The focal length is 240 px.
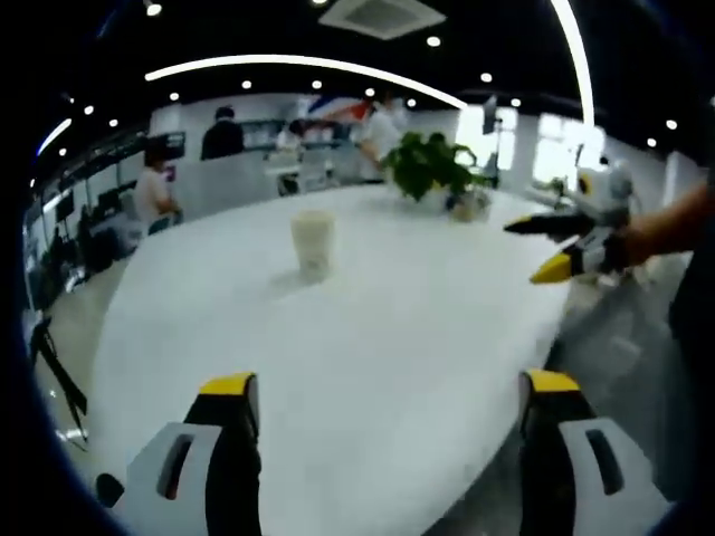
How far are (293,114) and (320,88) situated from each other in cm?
91.4

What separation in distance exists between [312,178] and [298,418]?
9.567 feet

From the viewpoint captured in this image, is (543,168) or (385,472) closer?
(385,472)

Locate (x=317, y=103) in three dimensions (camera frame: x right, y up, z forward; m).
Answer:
(-1.439, 3.884, 4.231)

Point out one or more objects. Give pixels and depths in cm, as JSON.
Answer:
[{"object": "white table", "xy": [369, 369], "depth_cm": 26.0}, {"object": "pale paper cup", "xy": [313, 242], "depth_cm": 41.3}]

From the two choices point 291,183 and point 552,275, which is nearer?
point 552,275

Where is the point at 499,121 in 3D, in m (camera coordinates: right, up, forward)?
(1.073, 1.390, 1.629)

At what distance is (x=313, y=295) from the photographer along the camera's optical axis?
1.261ft

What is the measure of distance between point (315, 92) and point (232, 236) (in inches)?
211.81

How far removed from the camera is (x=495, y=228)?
0.782 meters

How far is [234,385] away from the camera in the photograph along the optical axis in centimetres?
8.3

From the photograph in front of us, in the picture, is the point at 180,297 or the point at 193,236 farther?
the point at 193,236

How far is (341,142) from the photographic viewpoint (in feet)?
12.630

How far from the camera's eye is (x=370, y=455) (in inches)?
6.62

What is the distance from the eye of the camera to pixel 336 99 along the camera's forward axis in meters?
4.419

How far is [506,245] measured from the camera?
0.638 m

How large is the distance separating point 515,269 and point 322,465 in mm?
535

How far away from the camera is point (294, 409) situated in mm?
204
